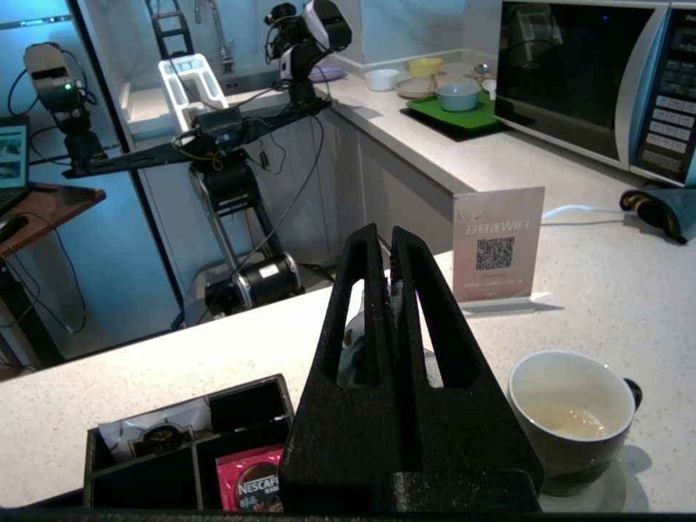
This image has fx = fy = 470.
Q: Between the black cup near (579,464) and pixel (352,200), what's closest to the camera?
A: the black cup near (579,464)
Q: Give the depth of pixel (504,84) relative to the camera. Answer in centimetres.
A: It's about 103cm away.
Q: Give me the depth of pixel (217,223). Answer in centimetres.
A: 140cm or so.
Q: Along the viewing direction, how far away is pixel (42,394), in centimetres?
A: 55cm, roughly.
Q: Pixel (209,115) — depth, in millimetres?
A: Approximately 1255mm.
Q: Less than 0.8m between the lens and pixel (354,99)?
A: no
